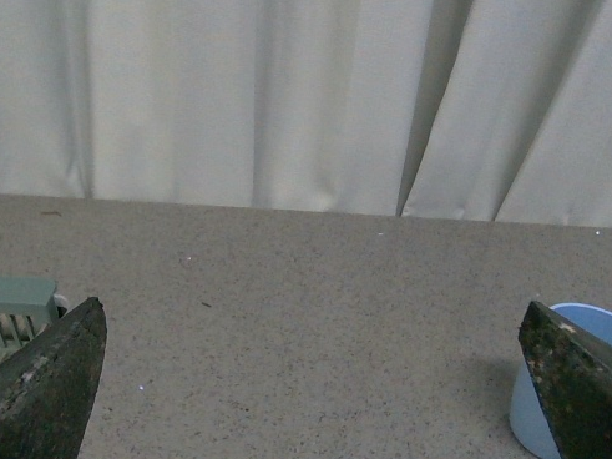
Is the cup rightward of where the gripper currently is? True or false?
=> True
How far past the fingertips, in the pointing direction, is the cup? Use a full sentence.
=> The fingertips would draw even with the cup after a forward move of 19.2 cm.
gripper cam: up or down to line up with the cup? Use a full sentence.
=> To point straight at the cup, the robot's hand shifts in its camera picture down.
